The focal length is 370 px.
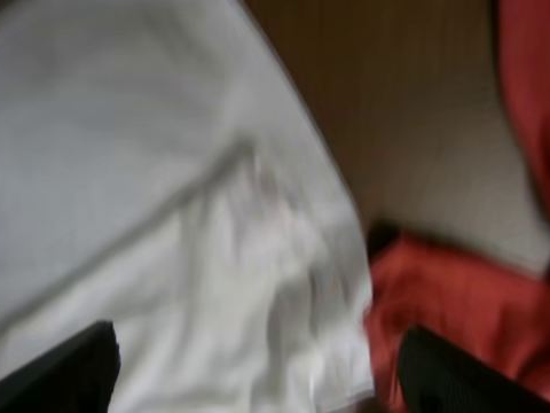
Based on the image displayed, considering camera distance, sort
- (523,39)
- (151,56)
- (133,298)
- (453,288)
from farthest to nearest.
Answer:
(133,298) → (453,288) → (151,56) → (523,39)

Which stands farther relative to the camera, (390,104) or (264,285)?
(264,285)

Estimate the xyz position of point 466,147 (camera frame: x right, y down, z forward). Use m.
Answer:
(0.089, -0.028, 0.176)

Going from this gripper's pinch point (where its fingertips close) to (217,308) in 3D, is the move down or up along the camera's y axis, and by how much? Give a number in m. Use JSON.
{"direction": "down", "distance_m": 0.027}

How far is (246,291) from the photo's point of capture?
21.7 cm

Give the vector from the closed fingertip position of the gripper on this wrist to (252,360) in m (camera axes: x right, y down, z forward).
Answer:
(-0.010, 0.063, 0.140)

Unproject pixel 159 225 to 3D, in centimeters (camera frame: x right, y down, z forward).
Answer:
(-6.5, 1.1, 20.6)

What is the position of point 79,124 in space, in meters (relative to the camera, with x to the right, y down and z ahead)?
(-0.103, -0.043, 0.190)

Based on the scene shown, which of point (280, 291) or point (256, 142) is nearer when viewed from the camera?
point (256, 142)

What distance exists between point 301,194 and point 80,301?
0.518 feet

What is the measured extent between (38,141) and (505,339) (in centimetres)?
27.2

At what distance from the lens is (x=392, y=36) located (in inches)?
6.40

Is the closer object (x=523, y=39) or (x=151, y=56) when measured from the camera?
(x=523, y=39)

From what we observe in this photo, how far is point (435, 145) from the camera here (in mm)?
177

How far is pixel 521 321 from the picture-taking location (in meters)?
0.20

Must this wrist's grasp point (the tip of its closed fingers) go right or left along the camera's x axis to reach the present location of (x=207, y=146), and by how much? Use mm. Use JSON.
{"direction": "left", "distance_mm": 30}

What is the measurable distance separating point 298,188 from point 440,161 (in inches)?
2.71

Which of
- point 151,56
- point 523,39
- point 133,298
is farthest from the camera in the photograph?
point 133,298

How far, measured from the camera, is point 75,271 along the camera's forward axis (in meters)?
0.22

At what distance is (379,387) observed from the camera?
0.22 meters

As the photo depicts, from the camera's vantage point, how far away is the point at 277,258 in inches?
8.14

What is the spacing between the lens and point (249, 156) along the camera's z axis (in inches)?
7.38

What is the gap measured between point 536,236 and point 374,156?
9.1cm

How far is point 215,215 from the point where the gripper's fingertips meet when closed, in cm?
11.4

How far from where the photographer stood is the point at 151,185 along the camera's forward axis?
198mm

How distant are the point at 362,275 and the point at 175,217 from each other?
0.11 metres

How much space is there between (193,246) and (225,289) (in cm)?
3.3
